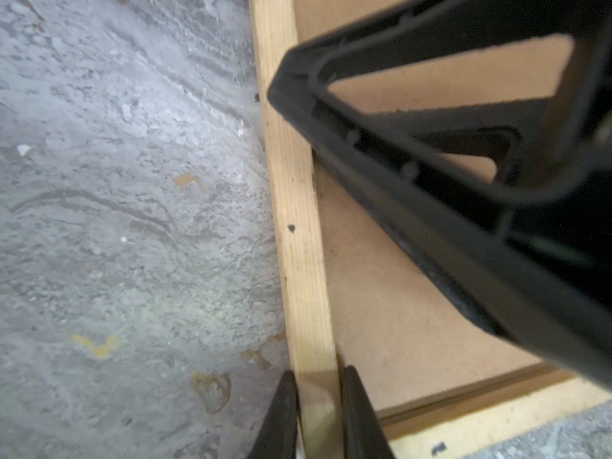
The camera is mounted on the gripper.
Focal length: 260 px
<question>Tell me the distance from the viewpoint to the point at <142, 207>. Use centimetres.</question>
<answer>I'd say 9.9 cm.</answer>
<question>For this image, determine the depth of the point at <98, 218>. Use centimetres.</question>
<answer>About 9.7 cm from the camera.</answer>
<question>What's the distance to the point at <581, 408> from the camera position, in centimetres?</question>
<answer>Close to 11.5 cm.</answer>
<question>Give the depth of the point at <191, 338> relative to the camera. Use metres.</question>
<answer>That's 0.099 m.</answer>
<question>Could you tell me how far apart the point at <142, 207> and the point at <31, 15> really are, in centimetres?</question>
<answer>approx 7.2 cm</answer>
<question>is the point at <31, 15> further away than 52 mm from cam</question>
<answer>yes</answer>
